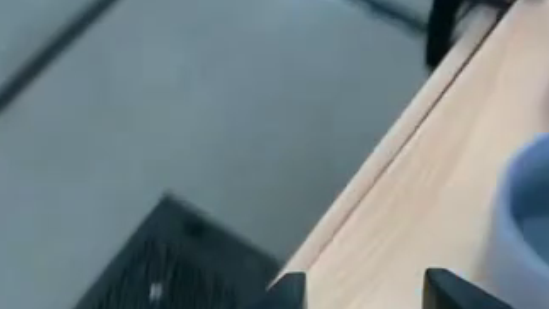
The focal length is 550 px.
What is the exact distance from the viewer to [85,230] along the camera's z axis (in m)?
1.574

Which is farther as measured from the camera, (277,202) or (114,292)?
(277,202)

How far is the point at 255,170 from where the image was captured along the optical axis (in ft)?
5.190

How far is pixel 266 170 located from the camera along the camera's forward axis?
157.7cm

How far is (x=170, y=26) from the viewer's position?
1932 mm

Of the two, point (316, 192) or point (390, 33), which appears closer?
point (316, 192)

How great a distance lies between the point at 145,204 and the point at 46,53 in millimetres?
750

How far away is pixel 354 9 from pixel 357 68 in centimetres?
24.5

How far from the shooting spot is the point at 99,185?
164.2 cm

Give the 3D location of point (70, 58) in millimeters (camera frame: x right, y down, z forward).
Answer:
(-686, -320, 1940)

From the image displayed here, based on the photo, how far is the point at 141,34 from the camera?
76.31 inches

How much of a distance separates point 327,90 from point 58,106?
2.850 feet

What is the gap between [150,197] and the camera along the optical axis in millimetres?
1589

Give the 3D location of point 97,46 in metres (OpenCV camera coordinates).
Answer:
(-0.597, -0.362, 1.946)

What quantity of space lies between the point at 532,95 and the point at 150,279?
2.050 ft

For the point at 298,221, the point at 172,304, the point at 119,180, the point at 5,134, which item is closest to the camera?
the point at 172,304

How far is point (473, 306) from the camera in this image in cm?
8.4

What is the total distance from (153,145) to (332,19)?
702mm

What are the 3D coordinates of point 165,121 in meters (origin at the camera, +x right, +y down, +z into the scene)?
(-0.329, -0.098, 1.724)

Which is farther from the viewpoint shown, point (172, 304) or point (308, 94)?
point (308, 94)

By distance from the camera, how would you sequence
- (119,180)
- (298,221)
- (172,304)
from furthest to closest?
1. (119,180)
2. (298,221)
3. (172,304)

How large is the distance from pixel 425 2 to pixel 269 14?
0.515 m

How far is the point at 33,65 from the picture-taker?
1.957 meters
